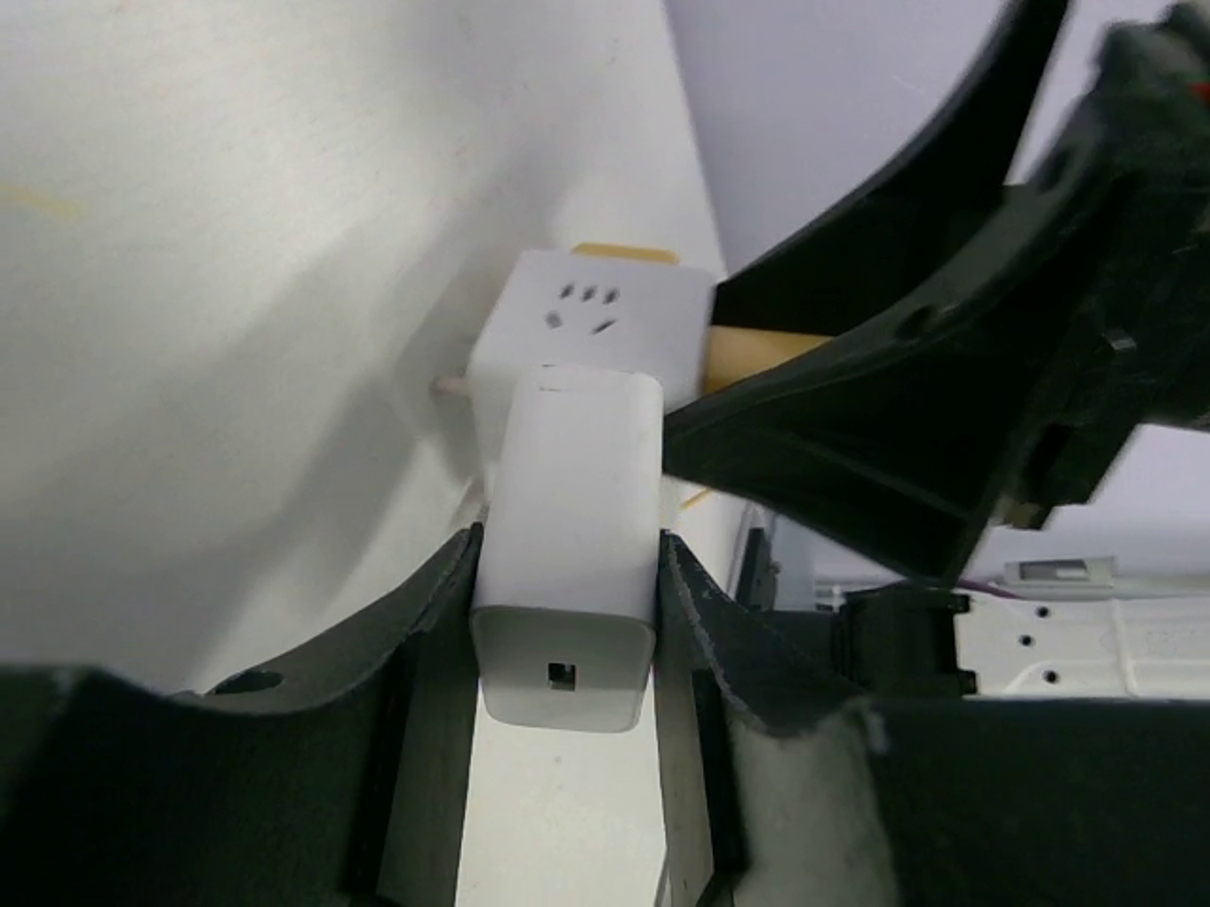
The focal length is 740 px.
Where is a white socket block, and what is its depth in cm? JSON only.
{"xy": [564, 586], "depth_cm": 11.8}
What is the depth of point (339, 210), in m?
0.19
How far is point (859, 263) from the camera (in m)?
0.21
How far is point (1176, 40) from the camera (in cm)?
13.2
